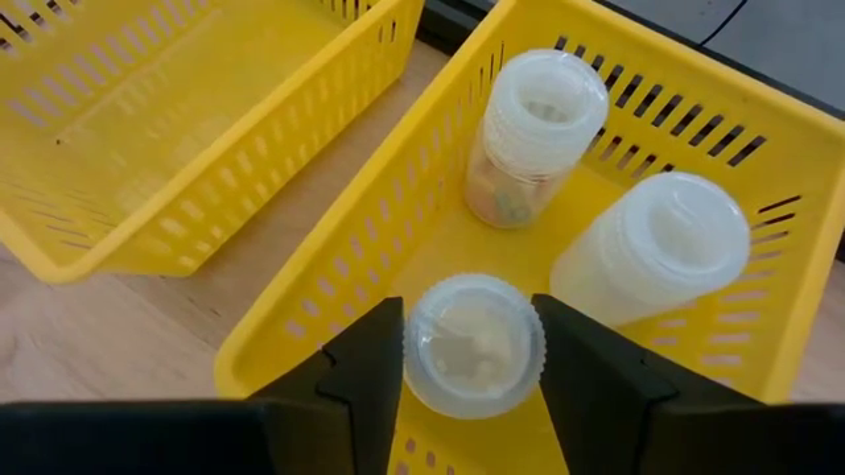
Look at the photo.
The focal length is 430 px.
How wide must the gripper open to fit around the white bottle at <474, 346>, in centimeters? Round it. around 3 centimeters
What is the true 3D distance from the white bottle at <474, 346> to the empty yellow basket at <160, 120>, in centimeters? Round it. around 17 centimeters
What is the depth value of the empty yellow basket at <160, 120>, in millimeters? around 174 millimeters
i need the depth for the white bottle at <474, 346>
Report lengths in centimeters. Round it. around 8 centimeters
